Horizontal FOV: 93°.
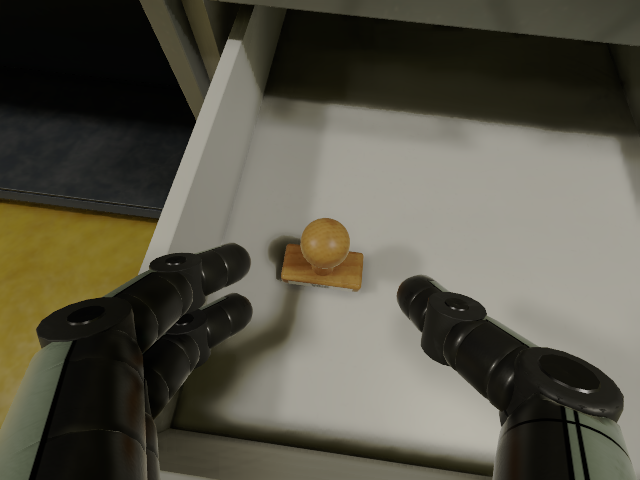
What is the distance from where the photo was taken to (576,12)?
0.607 ft

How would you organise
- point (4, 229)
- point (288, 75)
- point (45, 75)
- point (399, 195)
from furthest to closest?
point (45, 75)
point (4, 229)
point (288, 75)
point (399, 195)

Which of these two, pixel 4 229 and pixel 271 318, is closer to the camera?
pixel 271 318

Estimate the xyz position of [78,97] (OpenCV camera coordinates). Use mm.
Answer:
(-758, -447, 945)

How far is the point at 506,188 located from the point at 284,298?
0.750 ft

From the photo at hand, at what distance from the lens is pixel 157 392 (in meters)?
0.08

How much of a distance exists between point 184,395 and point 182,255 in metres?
0.15

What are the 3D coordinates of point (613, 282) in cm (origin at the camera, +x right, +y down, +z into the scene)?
(24.3, 3.5, 25.0)

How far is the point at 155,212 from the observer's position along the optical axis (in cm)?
81.1

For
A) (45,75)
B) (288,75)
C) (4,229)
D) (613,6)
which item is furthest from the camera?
(45,75)

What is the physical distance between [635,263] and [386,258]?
0.21 meters

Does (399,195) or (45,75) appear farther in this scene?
(45,75)

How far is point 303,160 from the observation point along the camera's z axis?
0.29 meters

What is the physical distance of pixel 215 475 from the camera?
0.14 meters

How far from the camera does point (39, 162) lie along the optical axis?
0.85 meters

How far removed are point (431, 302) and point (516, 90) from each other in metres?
0.35

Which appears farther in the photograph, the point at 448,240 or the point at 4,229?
the point at 4,229

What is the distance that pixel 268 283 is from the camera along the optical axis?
24.3 cm

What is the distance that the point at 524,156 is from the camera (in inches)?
11.74

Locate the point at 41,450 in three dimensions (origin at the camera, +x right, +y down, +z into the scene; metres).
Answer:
(-0.037, 0.028, 0.040)

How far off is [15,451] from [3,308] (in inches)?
45.44

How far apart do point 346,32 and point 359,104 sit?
0.12 m

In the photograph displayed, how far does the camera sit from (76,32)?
2.724 feet
